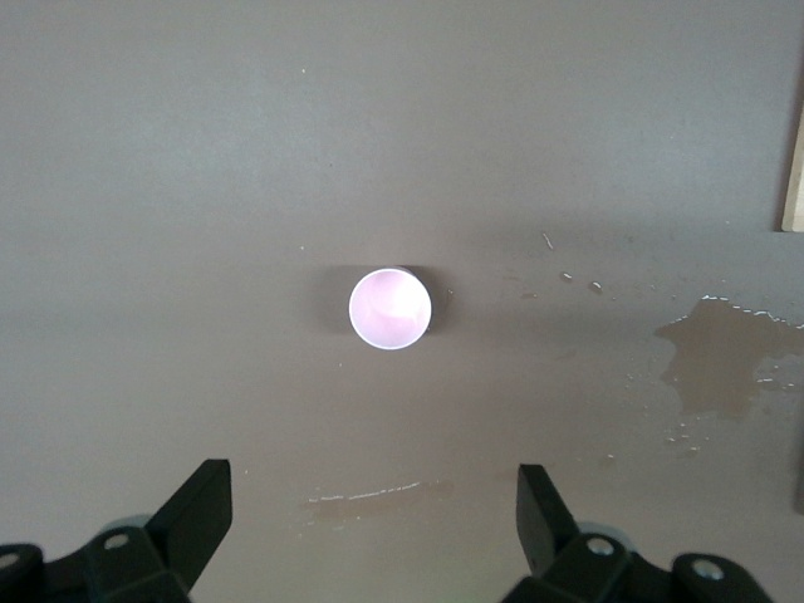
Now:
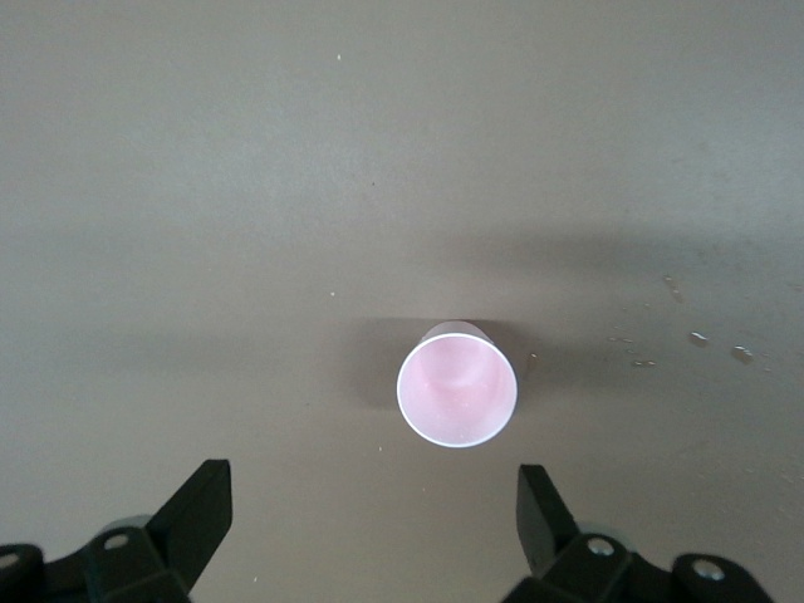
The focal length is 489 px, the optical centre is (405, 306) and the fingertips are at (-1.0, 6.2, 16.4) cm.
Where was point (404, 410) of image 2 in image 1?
[354, 323]
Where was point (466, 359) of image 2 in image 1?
[399, 288]
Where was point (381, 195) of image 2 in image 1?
[337, 173]
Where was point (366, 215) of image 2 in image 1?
[326, 189]
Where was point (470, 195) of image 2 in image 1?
[403, 174]
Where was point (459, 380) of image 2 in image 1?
[393, 303]
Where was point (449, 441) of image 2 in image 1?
[385, 345]
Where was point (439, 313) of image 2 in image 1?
[381, 261]
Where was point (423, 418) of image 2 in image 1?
[368, 329]
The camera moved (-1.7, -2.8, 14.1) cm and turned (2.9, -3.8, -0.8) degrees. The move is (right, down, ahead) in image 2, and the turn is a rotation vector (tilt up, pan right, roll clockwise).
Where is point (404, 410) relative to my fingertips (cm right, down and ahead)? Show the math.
In image 1: (354, 323)
Lens distortion: small
Without the rotation = (354, 323) rotated by (-2.9, 3.8, 0.8) degrees = (386, 347)
Disparity in y = 347 - 410 = -63 px
Pixels from centre = 347 - 306 = 41 px
Depth = (focal length · move down - pixels from centre · move ahead) / disparity = (489 · (-2.8) - 41 · 14.1) / (-63) = (-1369.2 - 578.1) / (-63) = -1947.3 / (-63) = 30.9 cm
Right of the camera = (x - centre x) · depth / focal length = (404 - 405) · 30.9 / 489 = -0.1 cm
Down from the camera = (y - centre y) · depth / focal length = (410 - 306) · 30.9 / 489 = 6.6 cm
From the fingertips = (right, down, depth) - fingertips = (-0.1, 6.6, 30.9) - (-1.0, 6.2, 16.4) = (0.9, 0.4, 14.5) cm
If I closed now, would that point be between the fingertips? no
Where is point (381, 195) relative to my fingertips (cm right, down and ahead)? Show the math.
In image 1: (337, 173)
Lens distortion: small
Without the rotation = (337, 173) rotated by (-2.9, 3.8, 0.8) degrees = (372, 199)
Disparity in x = 372 - 381 = -9 px, too small to triangulate
Estimated depth ≈ 37.1 cm
Right of the camera = (x - centre x) · depth / focal length = (381 - 405) · 37.1 / 489 = -1.8 cm
Down from the camera = (y - centre y) · depth / focal length = (195 - 306) · 37.1 / 489 = -8.4 cm
From the fingertips = (right, down, depth) - fingertips = (-1.8, -8.4, 37.1) - (-1.0, 6.2, 16.4) = (-0.8, -14.6, 20.7) cm
If I closed now, would that point be between the fingertips? no
